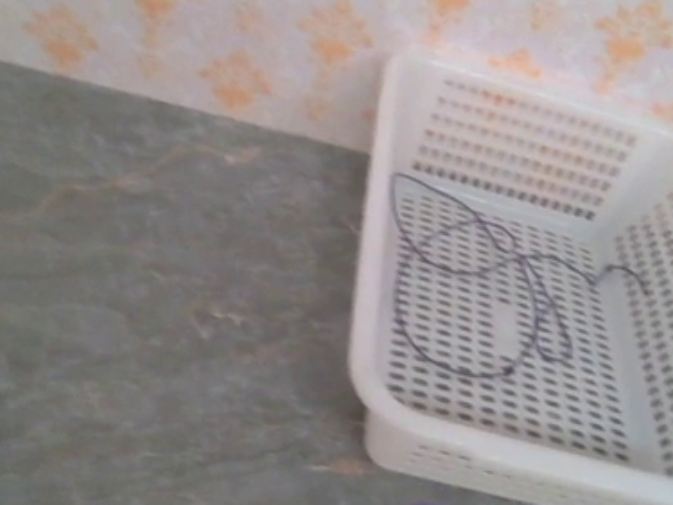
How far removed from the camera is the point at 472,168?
604 mm

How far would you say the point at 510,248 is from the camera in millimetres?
581

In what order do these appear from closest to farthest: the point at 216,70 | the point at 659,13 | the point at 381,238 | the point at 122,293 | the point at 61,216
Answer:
the point at 381,238 < the point at 122,293 < the point at 61,216 < the point at 659,13 < the point at 216,70

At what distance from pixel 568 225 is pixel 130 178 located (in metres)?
0.365

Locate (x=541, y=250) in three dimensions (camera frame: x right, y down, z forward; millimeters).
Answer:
(168, -1, 592)

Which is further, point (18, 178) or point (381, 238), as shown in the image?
point (18, 178)

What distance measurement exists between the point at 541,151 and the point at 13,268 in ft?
1.357

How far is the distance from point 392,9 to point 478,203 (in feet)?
0.564

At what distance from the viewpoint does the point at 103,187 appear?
1.706ft

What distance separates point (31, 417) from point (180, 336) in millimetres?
103

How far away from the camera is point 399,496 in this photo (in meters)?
0.407

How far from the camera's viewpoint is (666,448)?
18.03 inches

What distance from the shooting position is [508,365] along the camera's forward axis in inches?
19.42

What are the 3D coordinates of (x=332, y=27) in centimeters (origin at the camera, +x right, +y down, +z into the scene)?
(-0.3, -17.1, 56.0)

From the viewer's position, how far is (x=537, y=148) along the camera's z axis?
1.947ft

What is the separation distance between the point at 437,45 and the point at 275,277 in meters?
0.224

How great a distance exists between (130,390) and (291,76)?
0.985 ft

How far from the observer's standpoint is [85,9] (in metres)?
0.560

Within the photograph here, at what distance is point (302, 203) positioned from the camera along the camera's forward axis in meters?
0.564

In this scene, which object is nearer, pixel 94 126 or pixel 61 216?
pixel 61 216

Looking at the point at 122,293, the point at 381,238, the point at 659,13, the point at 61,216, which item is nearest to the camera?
the point at 381,238

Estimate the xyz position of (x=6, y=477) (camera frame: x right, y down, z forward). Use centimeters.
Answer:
(-17.4, 11.8, 35.4)

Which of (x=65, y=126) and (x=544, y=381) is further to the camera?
(x=65, y=126)
